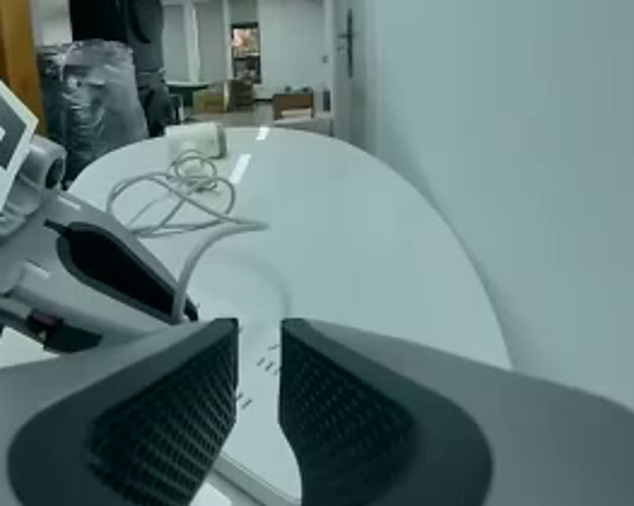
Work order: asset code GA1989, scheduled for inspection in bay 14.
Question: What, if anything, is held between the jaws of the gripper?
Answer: Nothing; the jaws are empty.

Question: Pick the farther one: point (30, 345) or point (247, 66).
Answer: Looks like point (247, 66).

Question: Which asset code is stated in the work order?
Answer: GA1989

Question: Looking at this photo, is the point at (259, 478) or point (512, 244) farther from where the picture was taken?
Answer: Point (512, 244), I'd say.

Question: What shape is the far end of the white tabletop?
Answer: Rounded

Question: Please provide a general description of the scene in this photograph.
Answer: The view looks past a pair of dark-padded gripper jaws toward a white table with a rounded end, on which a pale cable lies in loose loops. Grey mechanical equipment stands at the left, beside a bundle wrapped in clear plastic. A plain pale wall runs along the right, and a further room with furniture is visible in the background.

